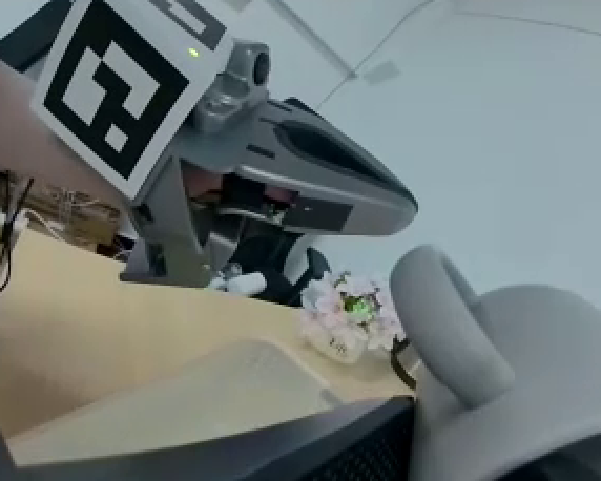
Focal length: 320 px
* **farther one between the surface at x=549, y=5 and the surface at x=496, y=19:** The surface at x=496, y=19.
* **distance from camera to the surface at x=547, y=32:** 33.5 in.
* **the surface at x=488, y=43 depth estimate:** 42.0 in.
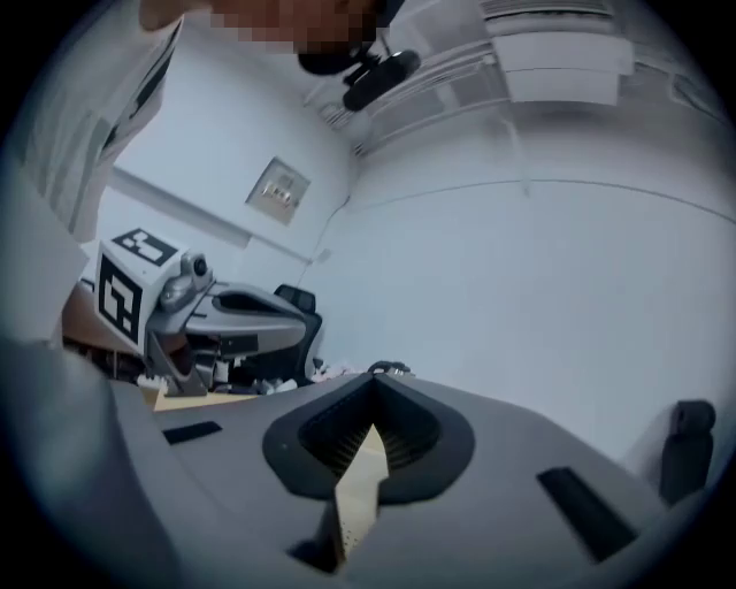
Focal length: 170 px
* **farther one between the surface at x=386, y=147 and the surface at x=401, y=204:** The surface at x=386, y=147.
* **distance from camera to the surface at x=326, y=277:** 64.2 in.
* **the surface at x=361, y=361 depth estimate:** 42.9 in.
